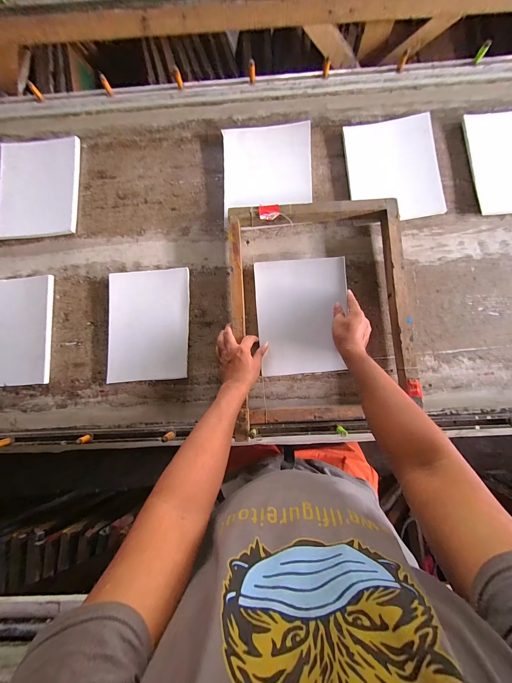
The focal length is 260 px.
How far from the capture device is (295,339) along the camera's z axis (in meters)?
0.631

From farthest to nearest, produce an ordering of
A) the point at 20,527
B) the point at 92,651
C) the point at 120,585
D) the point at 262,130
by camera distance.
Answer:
1. the point at 20,527
2. the point at 262,130
3. the point at 120,585
4. the point at 92,651

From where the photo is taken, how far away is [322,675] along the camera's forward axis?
0.621 ft

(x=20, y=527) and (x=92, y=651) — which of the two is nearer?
(x=92, y=651)

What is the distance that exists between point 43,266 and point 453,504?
920 millimetres

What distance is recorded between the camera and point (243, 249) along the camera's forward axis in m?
0.660

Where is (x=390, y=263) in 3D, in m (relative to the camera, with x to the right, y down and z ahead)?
(0.308, -0.179, 0.602)

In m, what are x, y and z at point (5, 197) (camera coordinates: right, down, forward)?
(-0.648, -0.372, 0.679)

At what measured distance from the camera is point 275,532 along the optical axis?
1.100 ft

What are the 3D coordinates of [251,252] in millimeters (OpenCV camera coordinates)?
(-10, -222, 656)

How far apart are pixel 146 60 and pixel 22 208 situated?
0.941 meters

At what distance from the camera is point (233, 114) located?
27.13 inches

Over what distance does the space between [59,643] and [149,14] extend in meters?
1.365

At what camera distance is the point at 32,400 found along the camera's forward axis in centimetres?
63.0

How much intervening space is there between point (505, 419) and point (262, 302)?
571mm

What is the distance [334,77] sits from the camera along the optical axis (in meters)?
0.664

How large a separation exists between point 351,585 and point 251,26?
1363 millimetres

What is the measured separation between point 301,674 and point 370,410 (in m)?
0.335

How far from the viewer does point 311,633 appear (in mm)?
219

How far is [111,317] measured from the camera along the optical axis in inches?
25.08

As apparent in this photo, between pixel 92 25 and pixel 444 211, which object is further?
pixel 92 25

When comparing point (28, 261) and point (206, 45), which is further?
point (206, 45)

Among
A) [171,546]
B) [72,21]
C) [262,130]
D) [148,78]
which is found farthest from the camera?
[148,78]
